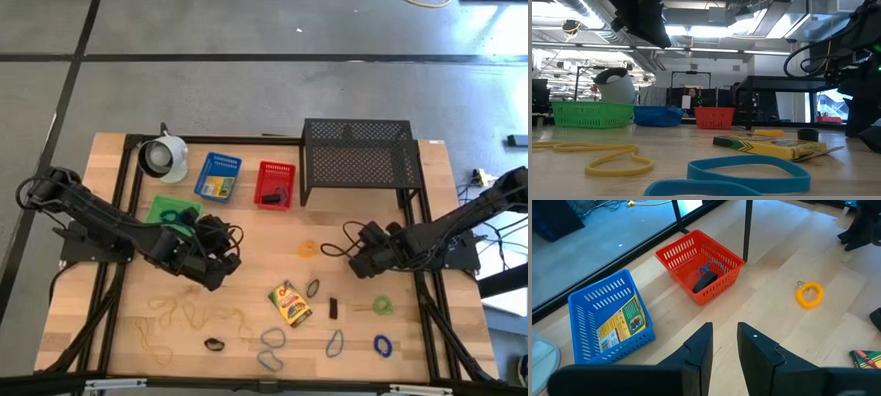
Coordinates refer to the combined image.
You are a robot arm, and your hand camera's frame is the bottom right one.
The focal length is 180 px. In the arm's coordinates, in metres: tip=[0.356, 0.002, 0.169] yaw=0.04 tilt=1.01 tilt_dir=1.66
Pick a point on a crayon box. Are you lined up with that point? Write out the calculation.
Crayon box: pixel (619, 323)
Where the gripper would land if it went straight down: (724, 389)
Offset right in the picture: about -0.172 m
Offset up in the picture: about 0.100 m
Picture right, in the arm's axes = (cos(yaw), sin(yaw)) = (cos(0.04), sin(0.04)) = (0.999, 0.040)
Picture up, in the arm's axes = (-sin(yaw), cos(yaw)) = (-0.040, 0.999)
Move = offset right * picture right + offset up * picture up = -0.172 * (0.999, 0.040) + 0.100 * (-0.040, 0.999) = (-0.176, 0.093) m
Goal = tip + move = (0.356, 0.002) + (-0.176, 0.093) = (0.180, 0.095) m
Length of the move = sqrt((-0.176)^2 + 0.093^2) = 0.199 m
Lined up (within 0.02 m)? 0.199 >= 0.02, so no
